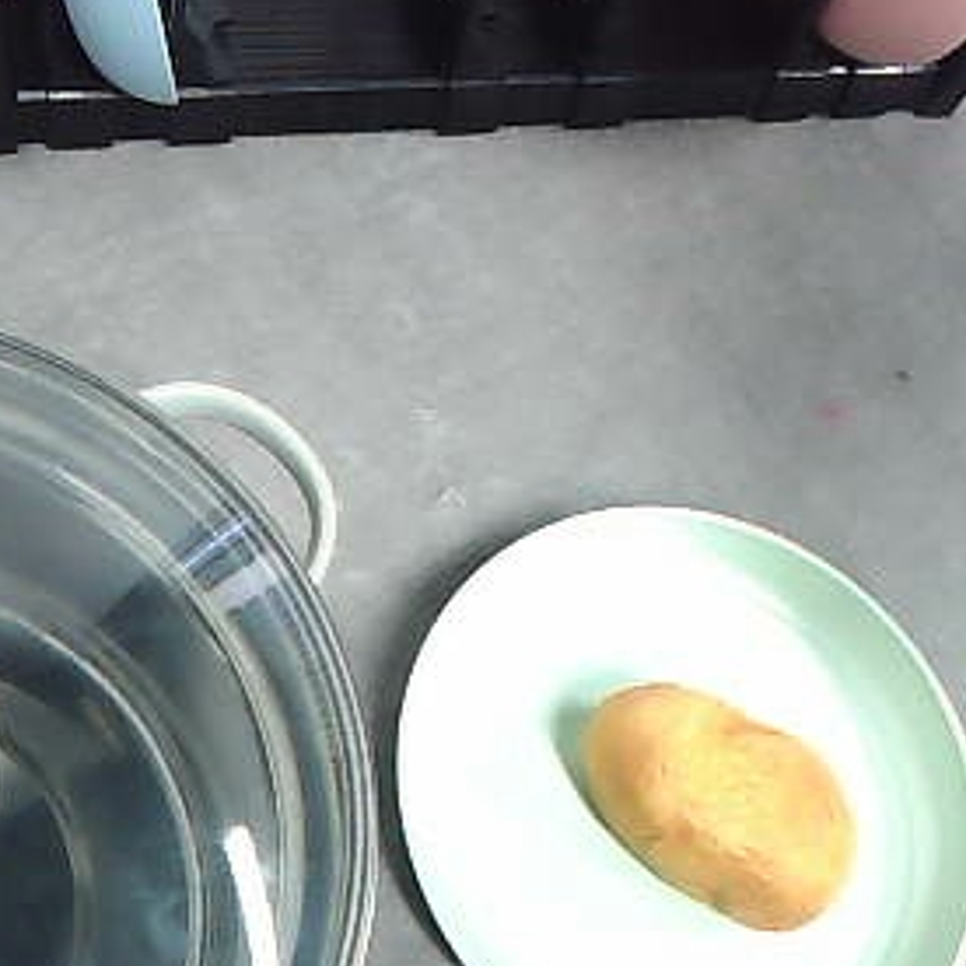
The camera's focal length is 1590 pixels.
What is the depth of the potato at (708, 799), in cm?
48.7
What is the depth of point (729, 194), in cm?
64.1
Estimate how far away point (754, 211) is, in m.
0.640
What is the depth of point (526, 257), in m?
0.608
